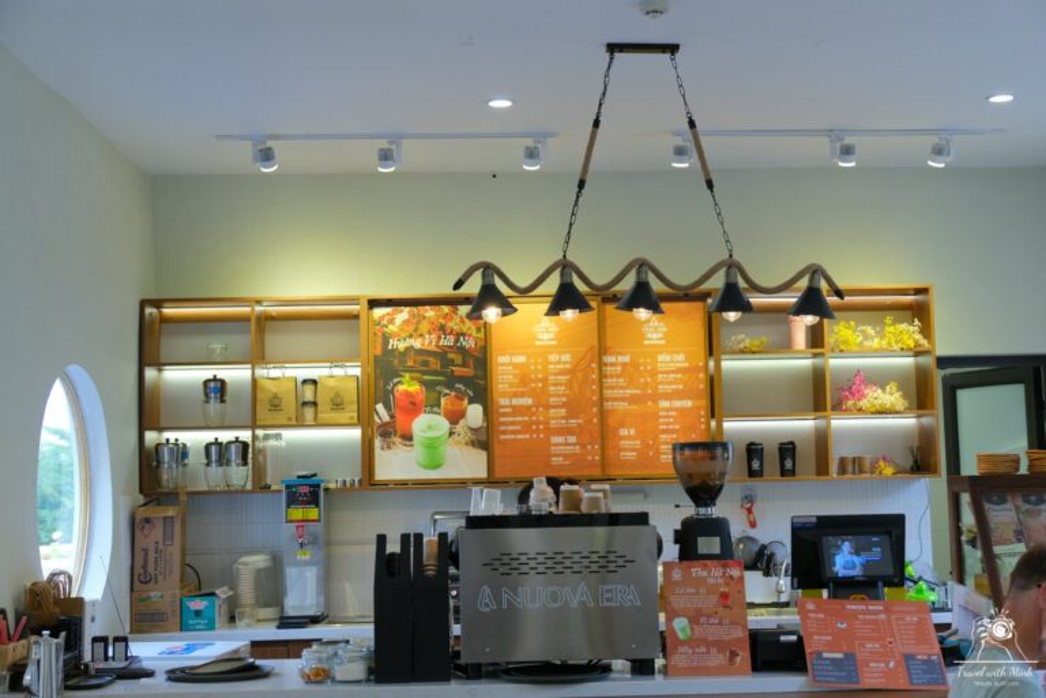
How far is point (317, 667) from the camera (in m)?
4.544
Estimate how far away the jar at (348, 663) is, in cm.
460.1
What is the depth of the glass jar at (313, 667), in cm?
460.0
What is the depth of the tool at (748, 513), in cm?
679.0
